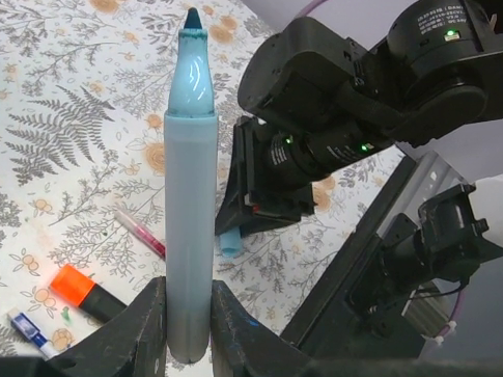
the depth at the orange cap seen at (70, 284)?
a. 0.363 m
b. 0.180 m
a. 0.363 m
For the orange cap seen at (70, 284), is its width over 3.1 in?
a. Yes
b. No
b. No
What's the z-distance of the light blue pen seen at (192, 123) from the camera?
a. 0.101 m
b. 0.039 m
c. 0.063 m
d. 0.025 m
a. 0.101 m
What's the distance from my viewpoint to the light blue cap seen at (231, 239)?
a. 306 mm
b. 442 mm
b. 442 mm
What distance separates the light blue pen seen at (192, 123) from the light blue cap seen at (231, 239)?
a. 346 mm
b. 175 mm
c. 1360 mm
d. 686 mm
a. 346 mm
